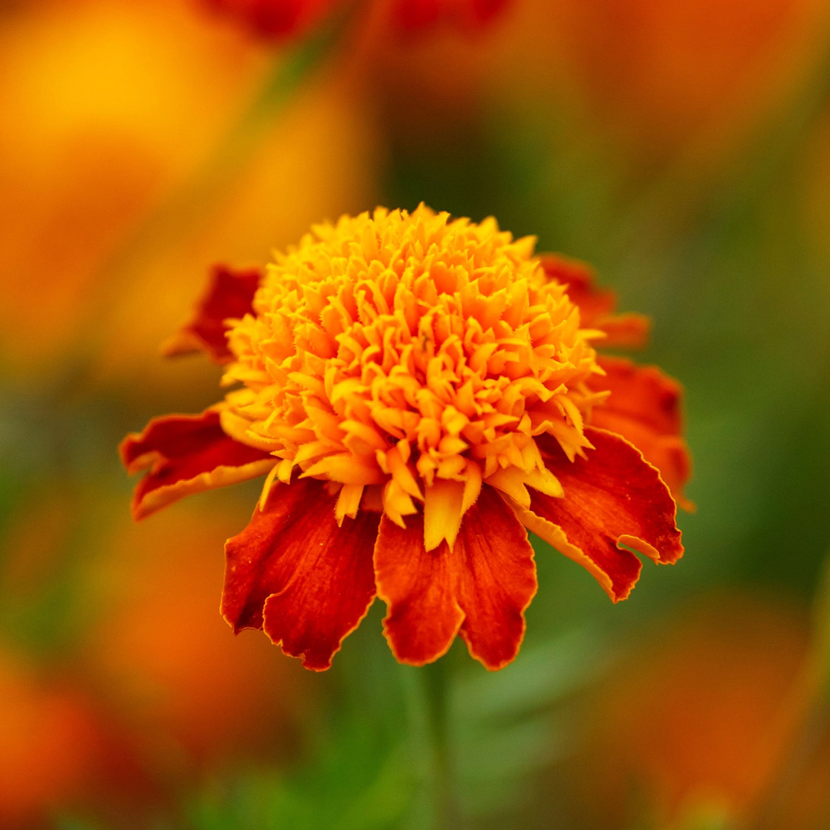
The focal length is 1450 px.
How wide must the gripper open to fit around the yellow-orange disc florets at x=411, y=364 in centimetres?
Approx. 2.9 centimetres
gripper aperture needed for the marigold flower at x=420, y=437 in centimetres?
Approx. 4.3 centimetres
